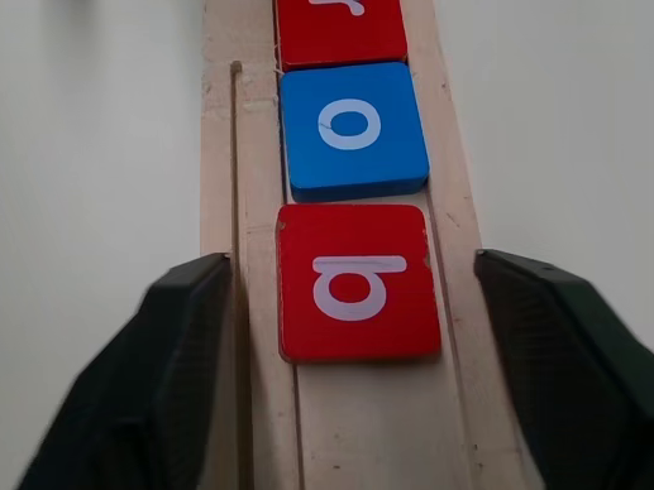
Q: distance camera the point at (338, 65)
In centimetres, please.
A: 12.1 centimeters.
Q: the camera and the point at (233, 235) more than 20 centimeters apart?
A: No.
Q: Looking at this photo, what's the depth of the point at (153, 307)? In centimetres, please.
A: 7.6 centimeters.
Q: Estimate how far from the lens the point at (359, 423) is. In centimetres, please.
A: 9.9 centimeters.
Q: Which has more distance from the camera: the point at (586, 310) or the point at (496, 83)?
A: The point at (496, 83).
